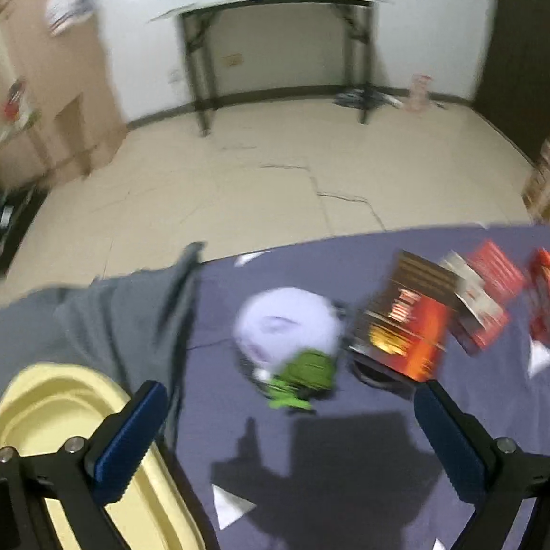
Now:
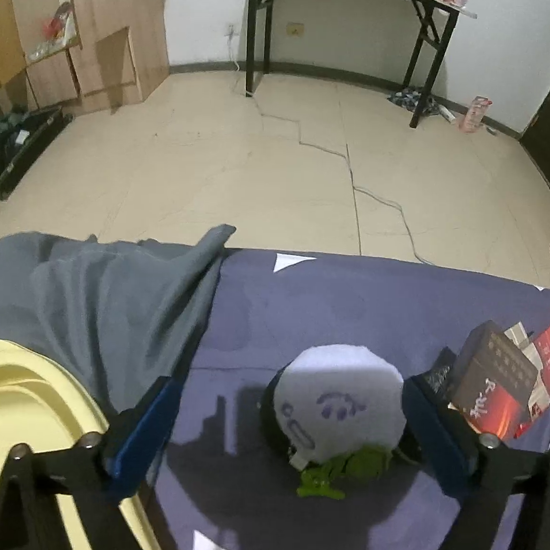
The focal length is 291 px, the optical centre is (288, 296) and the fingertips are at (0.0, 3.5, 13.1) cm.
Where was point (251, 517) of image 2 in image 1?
[256, 463]
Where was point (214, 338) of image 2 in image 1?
[202, 323]
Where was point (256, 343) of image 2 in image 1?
[236, 319]
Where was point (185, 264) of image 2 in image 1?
[168, 278]
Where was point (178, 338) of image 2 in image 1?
[174, 329]
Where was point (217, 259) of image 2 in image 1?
[192, 269]
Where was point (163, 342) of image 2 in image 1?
[163, 332]
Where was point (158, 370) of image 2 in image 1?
[163, 352]
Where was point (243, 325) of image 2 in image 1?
[222, 309]
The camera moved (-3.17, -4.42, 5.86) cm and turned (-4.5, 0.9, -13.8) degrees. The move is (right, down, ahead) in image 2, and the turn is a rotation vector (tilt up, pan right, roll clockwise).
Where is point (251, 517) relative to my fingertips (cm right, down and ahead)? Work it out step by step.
In image 1: (256, 463)
Lens distortion: too large to triangulate
Depth ~ 15.4 cm
Right of the camera ~ -2.5 cm
Down from the camera ~ 14.9 cm
Offset = (right, down, depth) - fingertips = (-2.5, 14.9, 15.4) - (0.0, 3.5, 13.1) = (-2.5, 11.4, 2.3) cm
Is that point where the fingertips would close? no
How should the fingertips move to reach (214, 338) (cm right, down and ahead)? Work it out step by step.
In image 1: (202, 323)
Lens distortion: small
Without the rotation = (202, 323) rotated by (4.5, -0.9, 13.8) degrees = (196, 278)
Parallax in y = 278 - 338 = -60 px
Pixels from centre = 278 - 296 = -18 px
Depth = (focal length * move down - pixels from centre * move ahead) / parallax = (291 * (-4.42) - (-18) * 5.86) / (-60) = (-1286.22 - (-105.48)) / (-60) = -1180.74 / (-60) = 19.7 cm
Right of the camera ~ -5.2 cm
Down from the camera ~ 2.9 cm
Offset = (right, down, depth) - fingertips = (-5.2, 2.9, 19.7) - (0.0, 3.5, 13.1) = (-5.2, -0.6, 6.6) cm
Is that point where the fingertips would close? no
